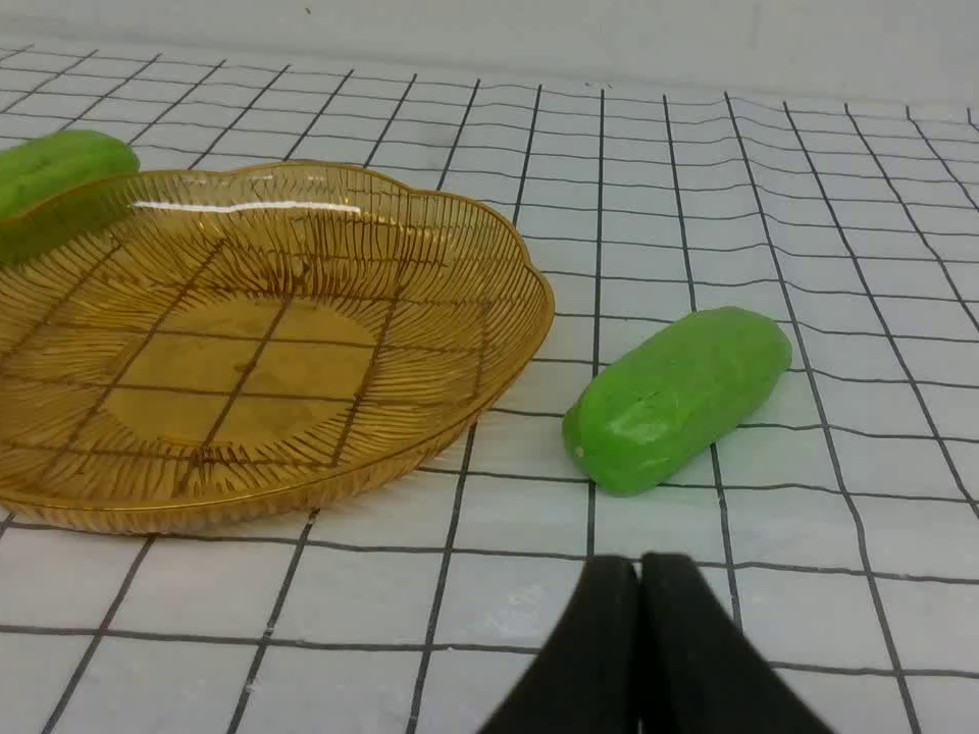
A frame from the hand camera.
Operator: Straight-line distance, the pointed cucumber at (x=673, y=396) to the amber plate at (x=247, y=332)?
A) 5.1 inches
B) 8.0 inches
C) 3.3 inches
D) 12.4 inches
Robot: B
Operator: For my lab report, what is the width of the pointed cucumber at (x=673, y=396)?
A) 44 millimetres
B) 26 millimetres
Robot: A
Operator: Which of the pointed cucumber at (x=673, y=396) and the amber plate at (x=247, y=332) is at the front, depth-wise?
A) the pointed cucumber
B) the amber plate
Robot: A
